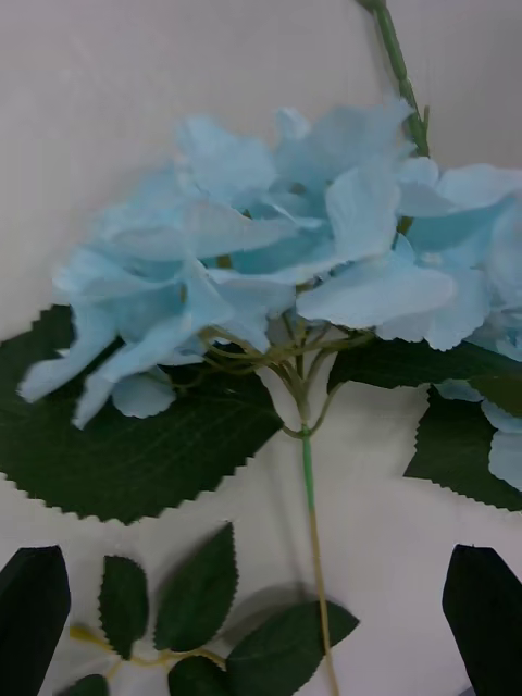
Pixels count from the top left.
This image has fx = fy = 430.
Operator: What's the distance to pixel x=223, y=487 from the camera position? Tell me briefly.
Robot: Depth: 18.8 centimeters.
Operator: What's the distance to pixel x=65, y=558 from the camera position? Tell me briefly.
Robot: Depth: 16.8 centimeters.
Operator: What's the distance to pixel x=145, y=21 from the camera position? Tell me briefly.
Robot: Depth: 15.3 centimeters.
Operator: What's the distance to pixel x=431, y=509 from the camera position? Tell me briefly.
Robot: Depth: 23.3 centimeters.
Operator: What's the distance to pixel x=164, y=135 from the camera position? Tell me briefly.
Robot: Depth: 16.1 centimeters.
